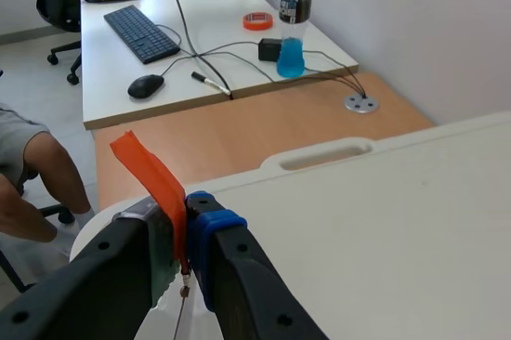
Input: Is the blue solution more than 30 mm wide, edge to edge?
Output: Yes
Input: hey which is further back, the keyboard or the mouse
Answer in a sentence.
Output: I'd go with the keyboard.
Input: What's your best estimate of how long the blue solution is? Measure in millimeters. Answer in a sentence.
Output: It's 89 mm long.
